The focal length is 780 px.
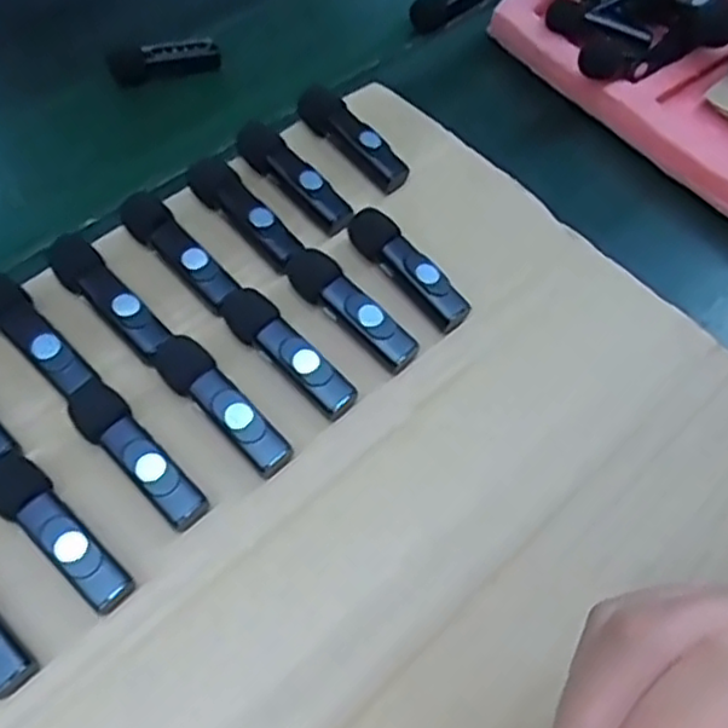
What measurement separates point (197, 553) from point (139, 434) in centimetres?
4.7

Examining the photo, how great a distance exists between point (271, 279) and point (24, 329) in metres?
0.100

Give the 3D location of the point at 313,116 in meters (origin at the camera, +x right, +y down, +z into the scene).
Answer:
(-0.024, -0.116, 0.367)

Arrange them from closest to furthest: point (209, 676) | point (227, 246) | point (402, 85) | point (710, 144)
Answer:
1. point (209, 676)
2. point (227, 246)
3. point (710, 144)
4. point (402, 85)

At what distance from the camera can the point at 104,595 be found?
257mm

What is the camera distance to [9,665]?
242 mm

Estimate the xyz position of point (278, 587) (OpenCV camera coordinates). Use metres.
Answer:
(-0.030, 0.078, 0.271)

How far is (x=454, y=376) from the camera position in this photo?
323 mm

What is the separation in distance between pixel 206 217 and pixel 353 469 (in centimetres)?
13.4

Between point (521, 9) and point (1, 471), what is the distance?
384 mm

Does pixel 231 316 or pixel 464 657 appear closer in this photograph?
pixel 464 657

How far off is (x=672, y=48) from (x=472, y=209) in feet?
0.646

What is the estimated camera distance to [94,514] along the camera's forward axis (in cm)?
27.7

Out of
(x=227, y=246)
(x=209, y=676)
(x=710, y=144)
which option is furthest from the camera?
(x=710, y=144)

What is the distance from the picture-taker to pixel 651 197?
44.6 centimetres

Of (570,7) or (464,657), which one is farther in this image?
(570,7)

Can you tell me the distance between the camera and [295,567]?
275mm

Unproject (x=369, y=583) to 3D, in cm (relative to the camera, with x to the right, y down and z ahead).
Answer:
(0.2, 7.7, 27.5)

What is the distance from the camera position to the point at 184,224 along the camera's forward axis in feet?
1.134

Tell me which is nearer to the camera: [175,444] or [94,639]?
[94,639]

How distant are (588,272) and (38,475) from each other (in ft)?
0.804

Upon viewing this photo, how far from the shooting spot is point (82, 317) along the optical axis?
1.026 ft

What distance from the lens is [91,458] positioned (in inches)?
11.33
